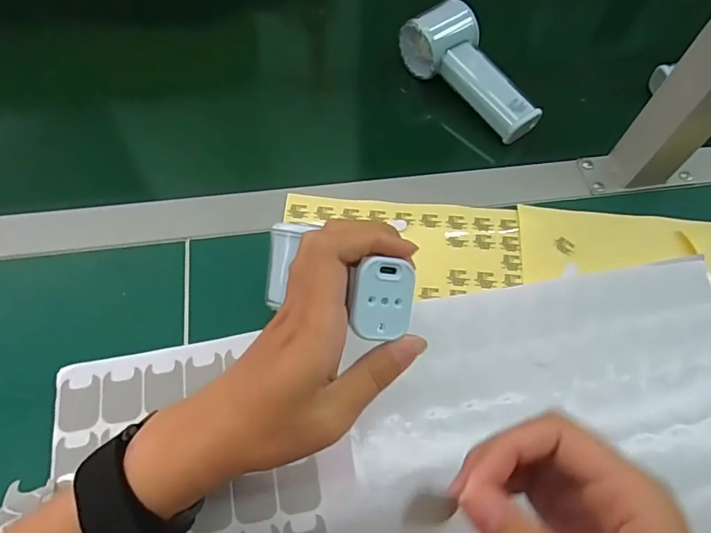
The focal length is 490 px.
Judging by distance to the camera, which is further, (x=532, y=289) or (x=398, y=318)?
(x=532, y=289)

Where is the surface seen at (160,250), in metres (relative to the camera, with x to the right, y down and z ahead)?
(-0.156, -0.013, 0.390)

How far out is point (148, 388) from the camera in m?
0.325

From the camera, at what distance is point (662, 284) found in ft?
1.218

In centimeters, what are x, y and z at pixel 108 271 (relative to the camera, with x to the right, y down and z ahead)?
(-19.2, 0.4, 38.2)

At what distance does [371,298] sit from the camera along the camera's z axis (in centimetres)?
23.0

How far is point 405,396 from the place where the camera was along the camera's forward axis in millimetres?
318

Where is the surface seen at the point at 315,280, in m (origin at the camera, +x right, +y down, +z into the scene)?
(-0.018, 0.006, 0.217)

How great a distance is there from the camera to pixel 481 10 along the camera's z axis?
0.986 meters

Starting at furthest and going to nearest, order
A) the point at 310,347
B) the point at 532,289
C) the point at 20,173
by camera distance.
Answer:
the point at 20,173 → the point at 532,289 → the point at 310,347

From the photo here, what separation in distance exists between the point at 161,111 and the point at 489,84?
75.8 cm

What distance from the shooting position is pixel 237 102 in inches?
39.87

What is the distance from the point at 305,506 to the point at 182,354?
129mm

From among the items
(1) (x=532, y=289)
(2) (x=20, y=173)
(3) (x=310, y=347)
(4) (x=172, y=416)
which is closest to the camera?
(3) (x=310, y=347)

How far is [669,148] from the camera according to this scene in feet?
1.246

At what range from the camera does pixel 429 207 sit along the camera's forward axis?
16.27 inches

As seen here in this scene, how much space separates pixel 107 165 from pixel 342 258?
0.938 meters

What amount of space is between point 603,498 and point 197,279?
0.989 ft

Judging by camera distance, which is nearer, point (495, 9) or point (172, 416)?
point (172, 416)

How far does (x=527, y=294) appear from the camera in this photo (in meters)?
0.370

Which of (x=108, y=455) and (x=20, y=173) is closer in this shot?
(x=108, y=455)

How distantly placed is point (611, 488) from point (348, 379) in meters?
0.113

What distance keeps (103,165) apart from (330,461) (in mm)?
903
